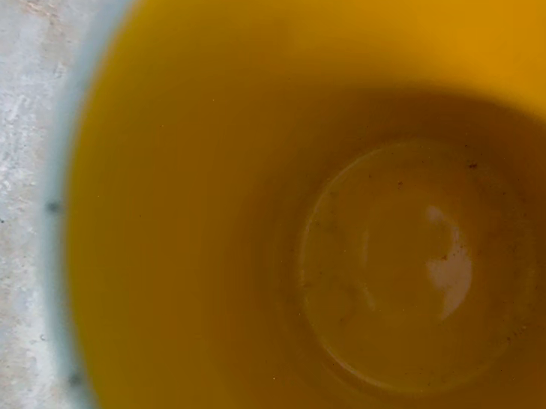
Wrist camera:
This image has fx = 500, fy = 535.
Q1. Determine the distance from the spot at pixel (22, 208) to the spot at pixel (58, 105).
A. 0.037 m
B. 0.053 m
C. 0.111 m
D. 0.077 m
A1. A.

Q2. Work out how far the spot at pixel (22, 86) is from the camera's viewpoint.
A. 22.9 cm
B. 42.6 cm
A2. A.

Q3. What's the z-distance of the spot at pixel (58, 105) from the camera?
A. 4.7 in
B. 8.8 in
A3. B.

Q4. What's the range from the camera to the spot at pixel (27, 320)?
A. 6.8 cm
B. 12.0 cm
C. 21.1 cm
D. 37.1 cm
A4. C.

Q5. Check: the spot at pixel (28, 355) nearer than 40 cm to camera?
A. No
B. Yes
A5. B.

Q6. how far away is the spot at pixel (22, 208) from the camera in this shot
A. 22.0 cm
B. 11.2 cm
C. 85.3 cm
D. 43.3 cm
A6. A.

